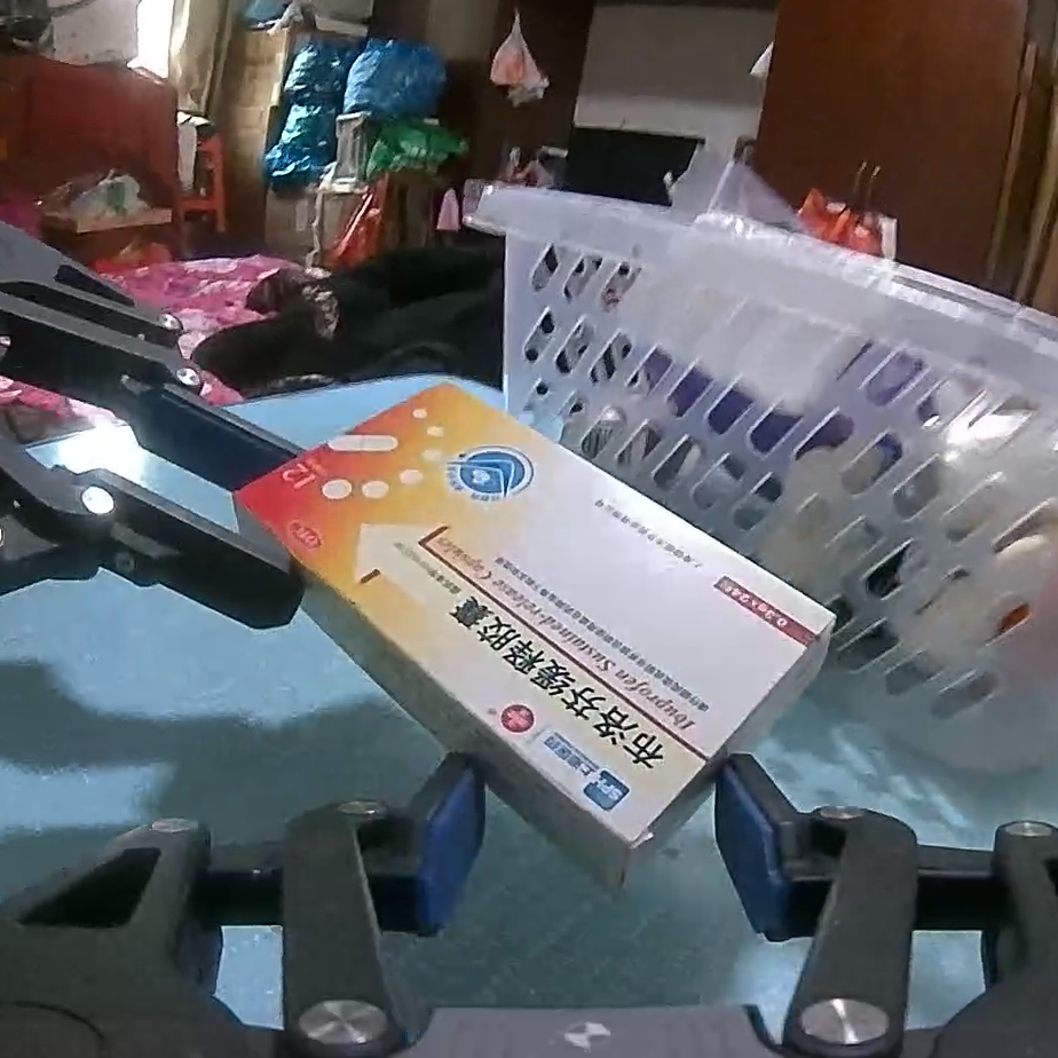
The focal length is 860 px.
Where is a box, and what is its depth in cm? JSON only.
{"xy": [582, 642], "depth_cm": 16.2}
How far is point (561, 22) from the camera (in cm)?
301.7
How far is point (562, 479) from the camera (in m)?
0.193
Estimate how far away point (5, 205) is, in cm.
218.4
